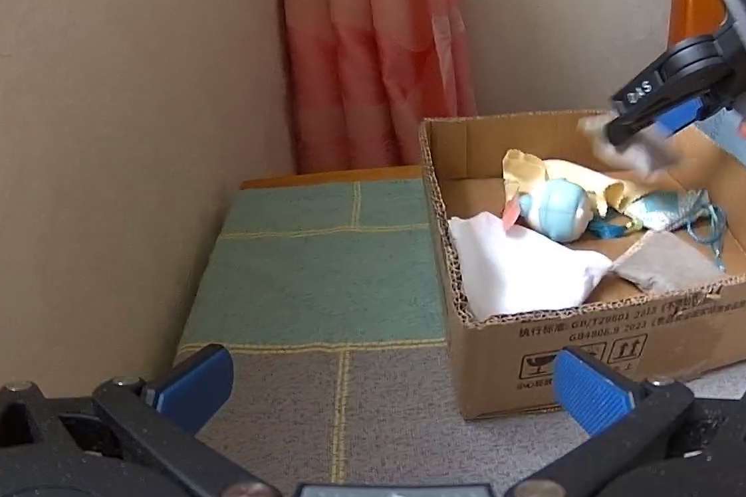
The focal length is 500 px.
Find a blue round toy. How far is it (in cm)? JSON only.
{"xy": [556, 212], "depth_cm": 33.3}
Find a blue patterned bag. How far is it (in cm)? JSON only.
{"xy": [669, 212], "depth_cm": 34.7}
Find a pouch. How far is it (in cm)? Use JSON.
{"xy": [632, 149], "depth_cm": 31.4}
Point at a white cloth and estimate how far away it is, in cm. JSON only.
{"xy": [522, 272], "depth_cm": 31.6}
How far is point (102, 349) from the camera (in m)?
0.24
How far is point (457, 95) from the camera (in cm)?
99.5
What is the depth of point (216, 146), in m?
0.46
